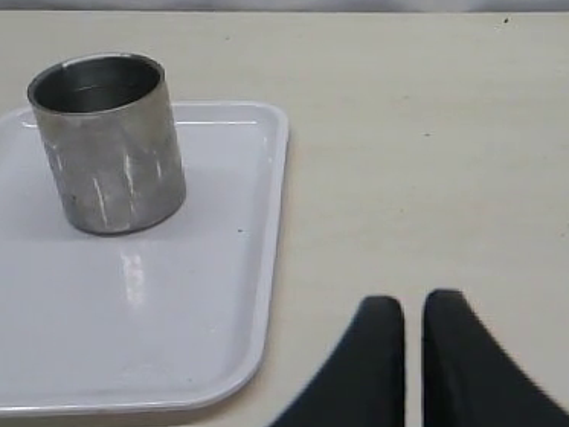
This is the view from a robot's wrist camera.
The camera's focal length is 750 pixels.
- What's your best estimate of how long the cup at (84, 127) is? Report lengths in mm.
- 105 millimetres
